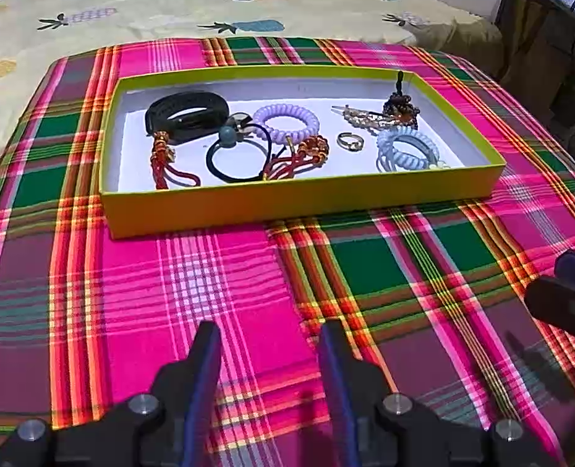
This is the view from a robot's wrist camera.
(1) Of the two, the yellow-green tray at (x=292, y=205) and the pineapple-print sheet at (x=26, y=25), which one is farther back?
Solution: The pineapple-print sheet.
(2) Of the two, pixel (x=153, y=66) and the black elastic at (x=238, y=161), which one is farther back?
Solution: Pixel (x=153, y=66).
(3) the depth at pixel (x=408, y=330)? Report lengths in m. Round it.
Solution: 0.19 m.
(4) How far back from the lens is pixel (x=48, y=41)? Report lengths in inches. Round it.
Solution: 23 in.
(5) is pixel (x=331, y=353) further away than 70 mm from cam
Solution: Yes.
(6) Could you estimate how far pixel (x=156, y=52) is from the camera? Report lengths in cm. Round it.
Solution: 38 cm.
